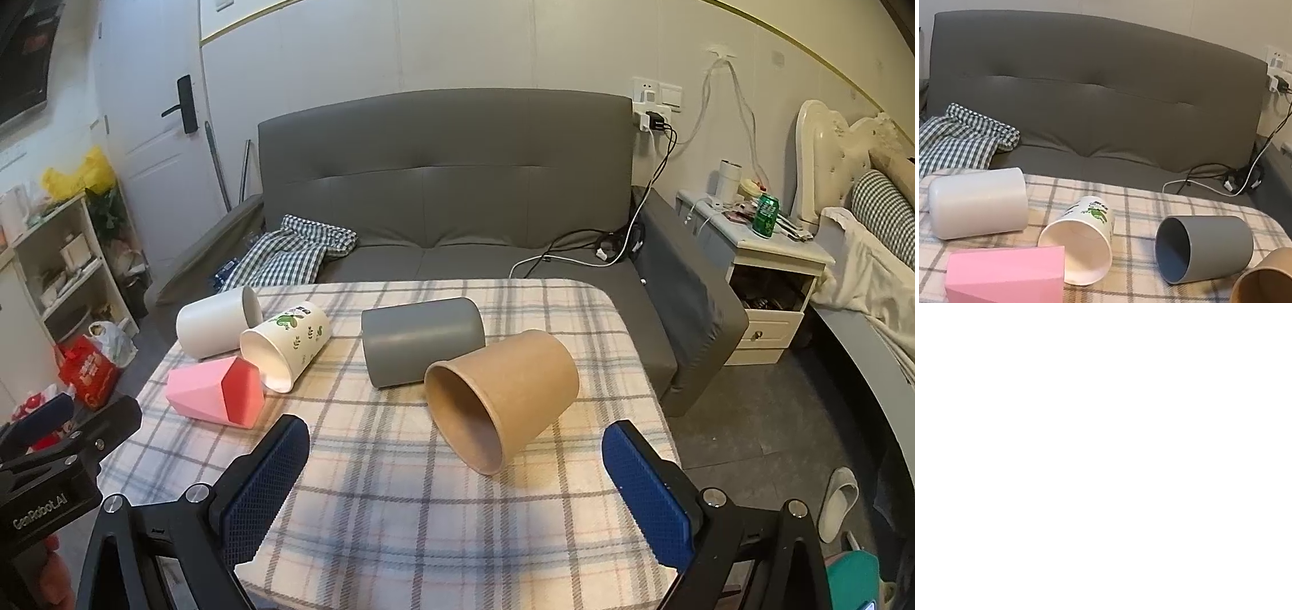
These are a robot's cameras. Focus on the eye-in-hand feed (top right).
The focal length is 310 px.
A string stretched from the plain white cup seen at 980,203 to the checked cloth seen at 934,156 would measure 56 centimeters.
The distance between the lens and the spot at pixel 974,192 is 29 centimeters.
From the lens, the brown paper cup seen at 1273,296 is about 31 centimeters away.
